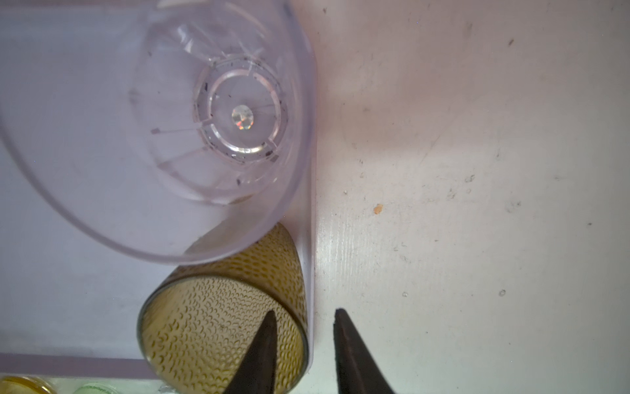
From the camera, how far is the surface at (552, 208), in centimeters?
15.7 cm from the camera.

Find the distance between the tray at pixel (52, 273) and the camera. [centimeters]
Close to 18.3 cm.

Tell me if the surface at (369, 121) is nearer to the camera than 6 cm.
No

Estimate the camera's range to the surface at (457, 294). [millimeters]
Roughly 182 mm from the viewpoint.

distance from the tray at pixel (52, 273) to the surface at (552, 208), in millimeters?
Estimated: 392 mm.

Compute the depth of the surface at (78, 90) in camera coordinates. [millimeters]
It's 138 mm away.

